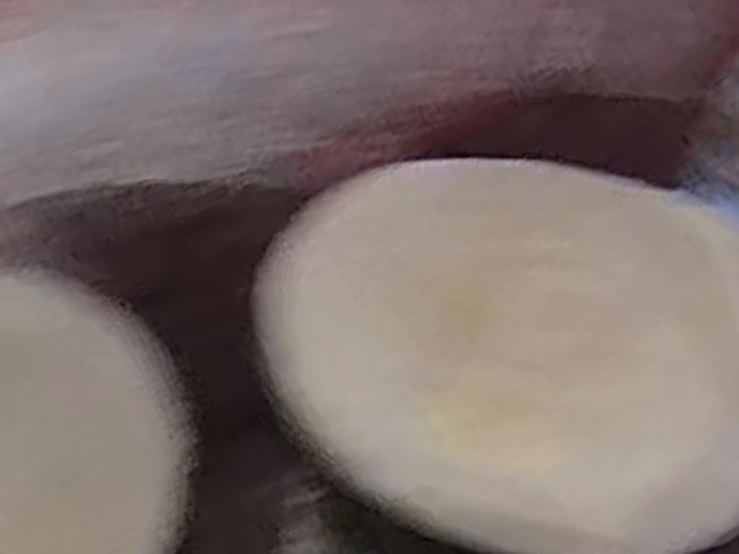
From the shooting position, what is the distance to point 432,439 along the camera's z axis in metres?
0.79

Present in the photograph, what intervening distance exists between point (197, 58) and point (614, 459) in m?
0.65

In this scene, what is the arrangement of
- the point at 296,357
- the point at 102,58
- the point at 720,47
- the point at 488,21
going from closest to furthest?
the point at 296,357 < the point at 102,58 < the point at 488,21 < the point at 720,47

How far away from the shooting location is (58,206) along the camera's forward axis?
1.20m

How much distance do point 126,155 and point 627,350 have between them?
0.61 meters

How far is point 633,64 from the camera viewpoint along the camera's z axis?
149.4 centimetres

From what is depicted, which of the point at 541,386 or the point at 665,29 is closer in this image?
the point at 541,386

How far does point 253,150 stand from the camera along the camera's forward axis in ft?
4.28

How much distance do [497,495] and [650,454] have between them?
4.45 inches

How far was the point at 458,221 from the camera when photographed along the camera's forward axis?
0.95 metres

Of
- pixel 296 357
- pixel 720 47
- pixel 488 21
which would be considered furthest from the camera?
pixel 720 47

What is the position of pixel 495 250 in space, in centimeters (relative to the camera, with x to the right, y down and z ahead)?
(10.3, -2.2, 93.1)

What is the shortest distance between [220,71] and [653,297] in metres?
0.56

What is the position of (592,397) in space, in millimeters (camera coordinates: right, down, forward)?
(162, 88, 831)

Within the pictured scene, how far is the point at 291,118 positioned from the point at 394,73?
134mm

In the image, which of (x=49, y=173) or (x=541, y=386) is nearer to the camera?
(x=541, y=386)

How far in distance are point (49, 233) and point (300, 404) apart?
1.759 feet

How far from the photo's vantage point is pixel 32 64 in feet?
3.63

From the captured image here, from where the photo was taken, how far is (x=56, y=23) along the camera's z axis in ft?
3.56

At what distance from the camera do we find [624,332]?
2.864 ft

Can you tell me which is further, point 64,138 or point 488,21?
point 488,21

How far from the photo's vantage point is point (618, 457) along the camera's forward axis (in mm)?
789

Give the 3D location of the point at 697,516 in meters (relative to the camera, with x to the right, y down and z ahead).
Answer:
(0.211, 0.156, 0.746)
